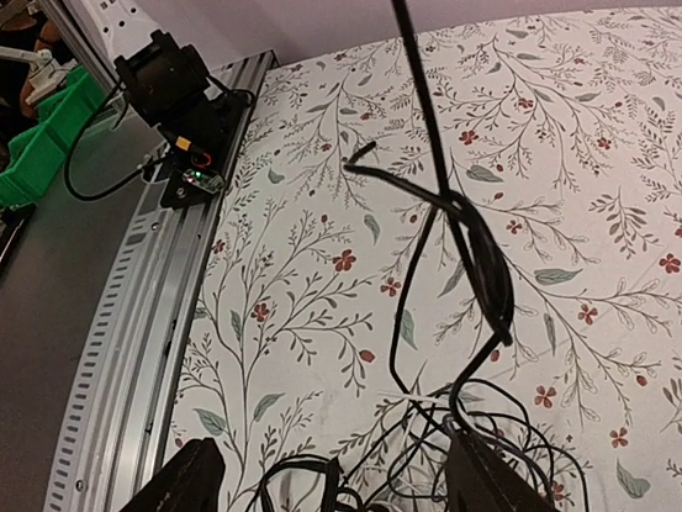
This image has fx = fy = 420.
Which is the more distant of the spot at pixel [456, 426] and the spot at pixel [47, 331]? spot at pixel [47, 331]
